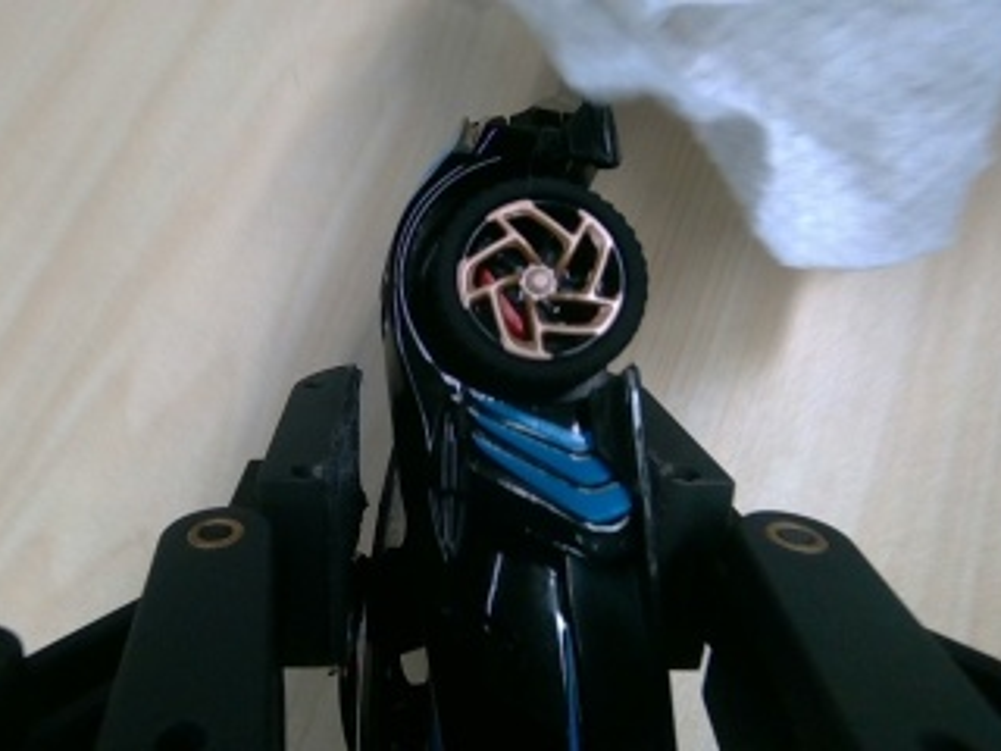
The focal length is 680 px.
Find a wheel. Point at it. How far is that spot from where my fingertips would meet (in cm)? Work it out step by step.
Where the fingertips would meet: at (461, 421), depth: about 11.4 cm
Wheel: at (533, 273), depth: about 8.5 cm
Forward = object depth - fingertip depth = 8.5 - 11.4 = -2.9 cm
Right of the fingertips: about 0.7 cm
Down from the fingertips: about -2.0 cm
Total distance = sqrt(forward^2 + right^2 + down^2) = sqrt((-2.9)^2 + 0.7^2 + (-2.0)^2) = 3.6 cm
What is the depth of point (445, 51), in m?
0.17
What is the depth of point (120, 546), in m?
0.14
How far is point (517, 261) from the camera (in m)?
0.09
